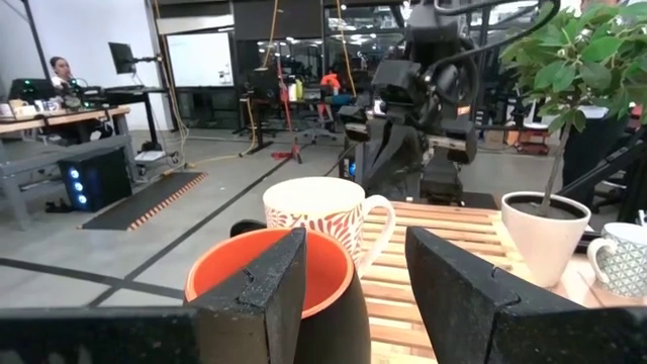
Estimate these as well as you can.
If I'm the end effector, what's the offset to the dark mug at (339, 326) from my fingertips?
0.004 m left, 0.060 m down, 0.026 m forward

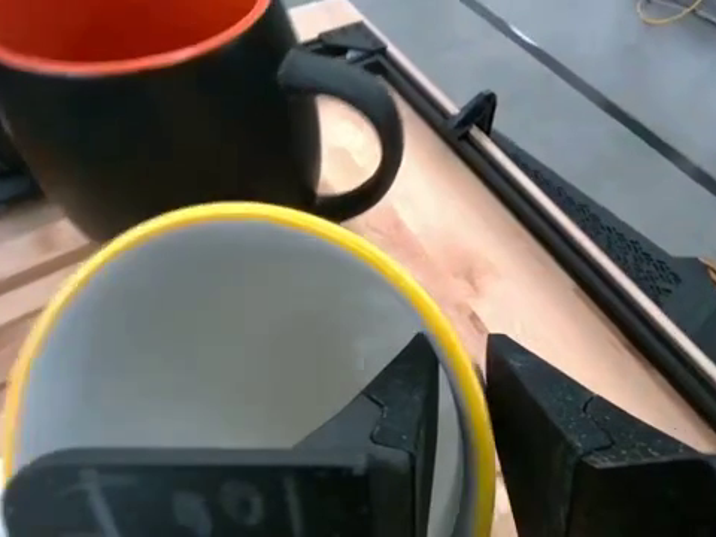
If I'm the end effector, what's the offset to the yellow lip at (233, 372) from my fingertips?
0.056 m left, 0.010 m down, 0.007 m forward

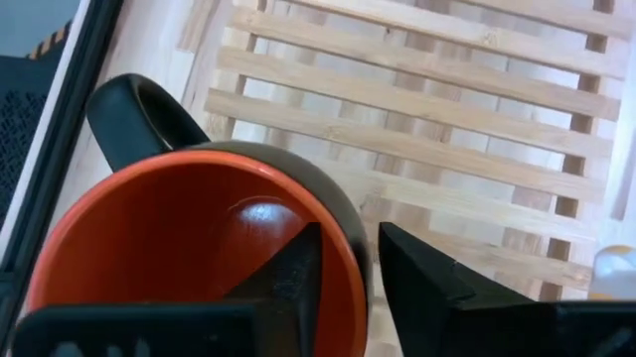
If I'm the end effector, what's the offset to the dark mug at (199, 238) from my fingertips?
0.066 m left, 0.019 m down, 0.031 m forward

